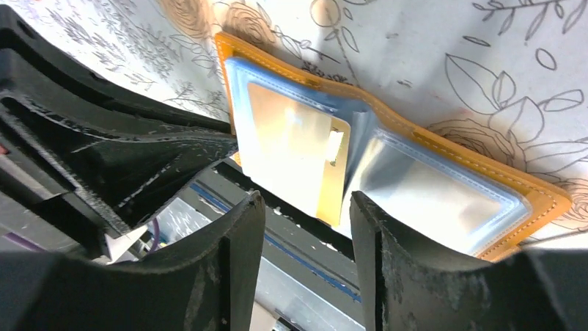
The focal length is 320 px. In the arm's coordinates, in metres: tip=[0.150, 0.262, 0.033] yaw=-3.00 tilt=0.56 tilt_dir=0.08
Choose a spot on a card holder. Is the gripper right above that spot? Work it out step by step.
Card holder: at (548, 199)
Where the gripper would land: (327, 170)
Error right in the image ≈ 0.084 m
Error up in the image ≈ 0.030 m, after correcting for the viewing angle (in raw pixels, the point is below the landing spot)
Image right, in the arm's axes = (cos(yaw), sin(yaw)) = (cos(-3.00), sin(-3.00)) = (-0.990, -0.141)
Image up, in the arm's axes = (-sin(yaw), cos(yaw)) = (0.141, -0.990)
Move = error right × image right + error up × image up = 0.084 × (-0.990, -0.141) + 0.030 × (0.141, -0.990) = (-0.079, -0.042) m
New position = tip + move = (0.150, 0.262) + (-0.079, -0.042) = (0.071, 0.220) m
Distance to move = √((-0.079)² + (-0.042)²) = 0.089 m
Lined up (within 0.02 m)? 0.089 ≥ 0.02, so no
